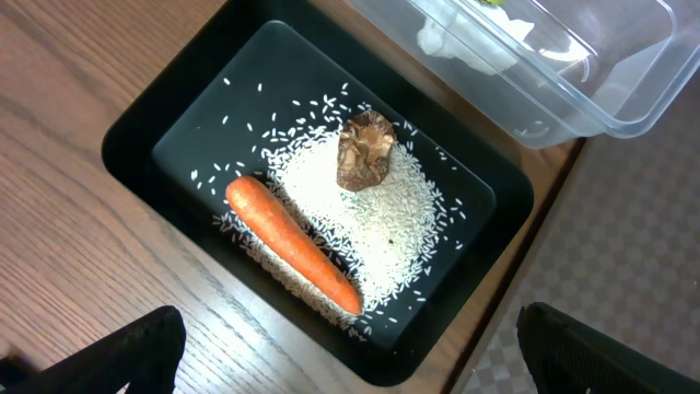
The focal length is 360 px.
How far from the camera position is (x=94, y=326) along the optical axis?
0.270m

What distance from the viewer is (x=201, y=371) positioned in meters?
0.272

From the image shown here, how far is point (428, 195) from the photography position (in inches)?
11.42

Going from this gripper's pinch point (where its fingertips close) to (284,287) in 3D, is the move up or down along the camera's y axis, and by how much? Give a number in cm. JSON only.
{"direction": "down", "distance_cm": 3.7}

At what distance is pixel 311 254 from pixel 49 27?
0.283 meters

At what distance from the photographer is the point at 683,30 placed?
240 millimetres

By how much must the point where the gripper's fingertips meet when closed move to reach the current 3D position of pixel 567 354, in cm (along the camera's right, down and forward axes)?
(4.7, 0.0, -1.9)

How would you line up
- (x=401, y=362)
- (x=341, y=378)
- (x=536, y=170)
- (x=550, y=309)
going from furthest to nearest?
(x=536, y=170), (x=341, y=378), (x=401, y=362), (x=550, y=309)

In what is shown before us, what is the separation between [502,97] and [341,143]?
12.6cm

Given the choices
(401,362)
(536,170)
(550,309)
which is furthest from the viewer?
(536,170)

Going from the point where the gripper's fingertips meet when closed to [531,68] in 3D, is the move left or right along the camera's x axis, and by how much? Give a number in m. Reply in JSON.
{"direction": "right", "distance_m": 0.109}

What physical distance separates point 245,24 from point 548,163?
27.8 centimetres

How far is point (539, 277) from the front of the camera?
0.291 m

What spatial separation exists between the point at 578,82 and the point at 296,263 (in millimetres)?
279

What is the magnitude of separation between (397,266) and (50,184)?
0.924ft

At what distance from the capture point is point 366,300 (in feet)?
0.921

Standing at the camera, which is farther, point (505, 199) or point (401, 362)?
point (505, 199)

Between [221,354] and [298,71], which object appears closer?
[221,354]

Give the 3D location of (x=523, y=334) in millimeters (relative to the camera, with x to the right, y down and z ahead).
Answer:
(46, 37, 96)

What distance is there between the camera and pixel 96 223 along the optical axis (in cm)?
27.6

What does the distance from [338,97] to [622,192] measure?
0.256 meters

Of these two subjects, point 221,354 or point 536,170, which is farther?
point 536,170

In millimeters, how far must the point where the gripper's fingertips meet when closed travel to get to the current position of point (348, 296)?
175

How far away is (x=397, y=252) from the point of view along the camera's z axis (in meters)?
0.284

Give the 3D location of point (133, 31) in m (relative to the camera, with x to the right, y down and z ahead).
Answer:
(-0.181, -0.138, 0.291)

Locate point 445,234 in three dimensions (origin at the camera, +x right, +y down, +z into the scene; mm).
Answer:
(76, 30, 288)

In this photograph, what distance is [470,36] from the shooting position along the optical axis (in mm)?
231
